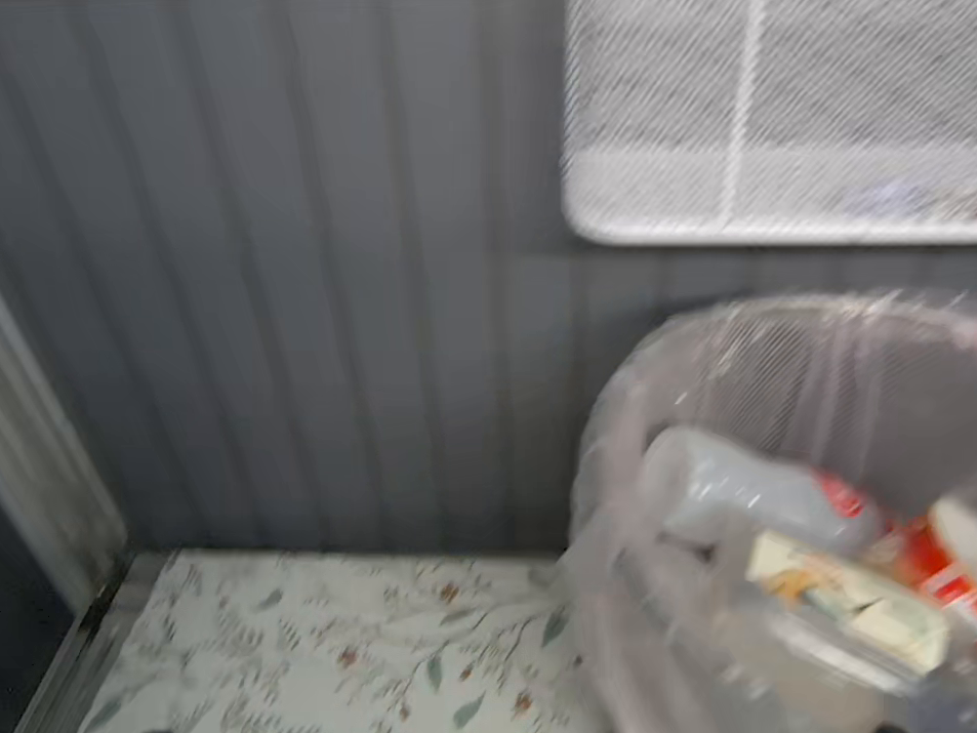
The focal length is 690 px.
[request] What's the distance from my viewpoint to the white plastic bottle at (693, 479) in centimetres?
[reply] around 34.3 cm
